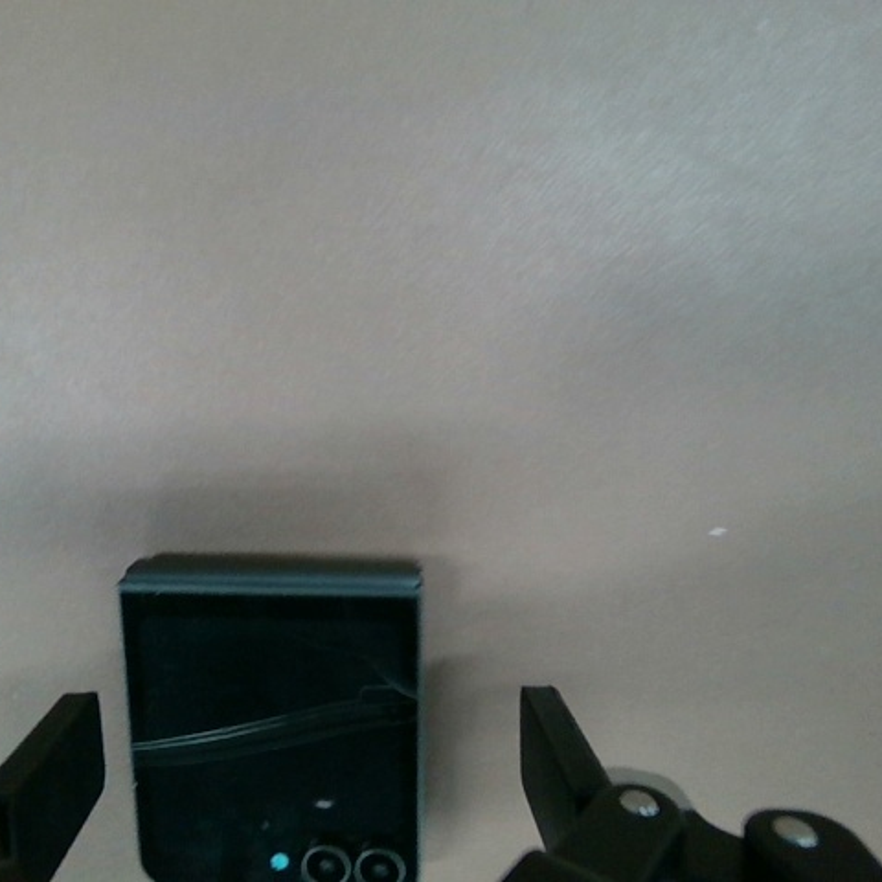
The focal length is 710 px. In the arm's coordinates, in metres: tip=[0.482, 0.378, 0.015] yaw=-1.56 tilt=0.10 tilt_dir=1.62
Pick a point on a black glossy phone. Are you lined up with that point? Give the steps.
Black glossy phone: at (271, 710)
Spot straight below the gripper: (312, 702)
Offset right in the picture ≈ -0.009 m
Offset up in the picture ≈ -0.002 m
Picture right, in the arm's axes = (cos(yaw), sin(yaw)) = (cos(-1.56), sin(-1.56)) = (0.011, -1.000)
Picture up, in the arm's axes = (-sin(yaw), cos(yaw)) = (1.000, 0.011)
Move = offset right × picture right + offset up × picture up = -0.009 × (0.011, -1.000) + (-0.002) × (1.000, 0.011) = (-0.002, 0.009) m
Target = tip + move = (0.482, 0.378) + (-0.002, 0.009) = (0.480, 0.387) m
Distance to move = √((-0.002)² + 0.009²) = 0.009 m
Lined up (within 0.02 m)? 0.009 < 0.02, so yes
